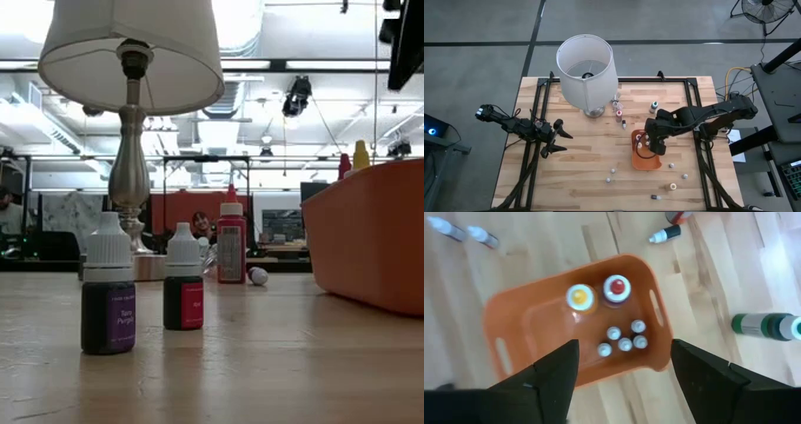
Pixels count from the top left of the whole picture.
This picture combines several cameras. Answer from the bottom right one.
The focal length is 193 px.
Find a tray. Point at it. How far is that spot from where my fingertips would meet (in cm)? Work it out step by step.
Where the fingertips would meet: pixel (630, 349), depth: about 10.9 cm
Tray: pixel (530, 324), depth: about 29.0 cm
Ahead = object depth - fingertip depth = 29.0 - 10.9 = 18.1 cm
Right of the fingertips: about -13.4 cm
Down from the fingertips: about -0.8 cm
Distance = sqrt(ahead^2 + right^2 + down^2) = sqrt(18.1^2 + (-13.4)^2 + (-0.8)^2) = 22.5 cm
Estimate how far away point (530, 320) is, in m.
0.29
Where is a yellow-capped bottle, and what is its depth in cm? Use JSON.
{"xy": [579, 296], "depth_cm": 19.2}
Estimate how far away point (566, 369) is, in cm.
8.1
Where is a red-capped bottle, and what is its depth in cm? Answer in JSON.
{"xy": [616, 287], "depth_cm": 19.4}
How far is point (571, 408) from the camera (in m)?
0.29
